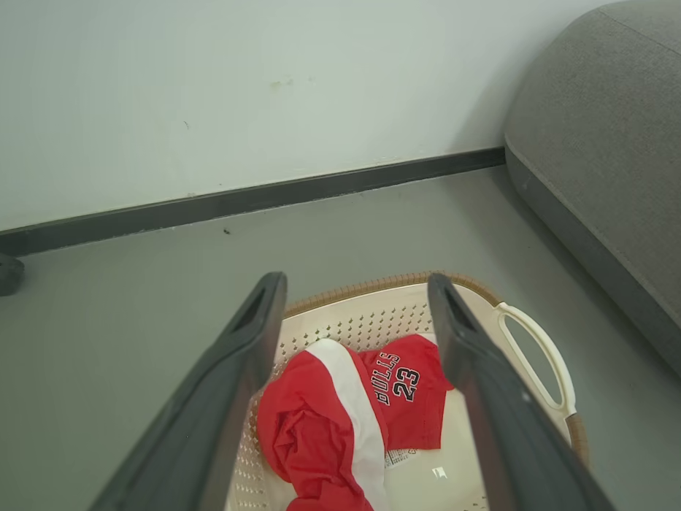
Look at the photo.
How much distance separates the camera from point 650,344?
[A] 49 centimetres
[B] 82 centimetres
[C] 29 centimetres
A

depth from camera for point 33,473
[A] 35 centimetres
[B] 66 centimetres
A

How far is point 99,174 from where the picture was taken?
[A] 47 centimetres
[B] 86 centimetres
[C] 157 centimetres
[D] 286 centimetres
A

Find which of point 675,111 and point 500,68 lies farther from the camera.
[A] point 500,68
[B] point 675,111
A

